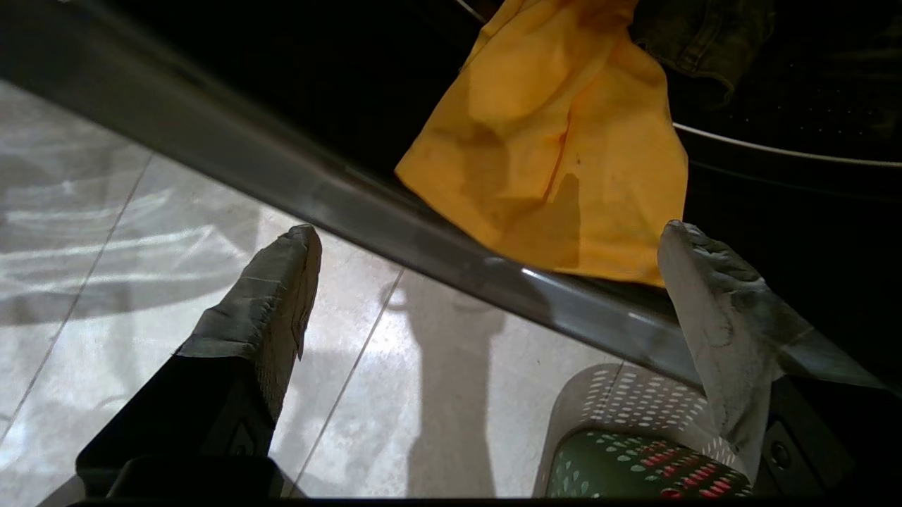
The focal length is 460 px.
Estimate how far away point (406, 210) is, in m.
0.284
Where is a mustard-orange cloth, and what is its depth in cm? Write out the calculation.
Location: (543, 160)
Edges: (434, 111), (681, 148)
Size in the image = √((681 − 434)² + (148 − 111)²) = 250 px
Actual size ≈ 11.2 cm
Distance from the camera = focal length × actual size / size in the image = 460 × 11.2 / 250 = 20.6 cm
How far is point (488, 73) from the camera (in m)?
0.197
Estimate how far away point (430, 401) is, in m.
0.597
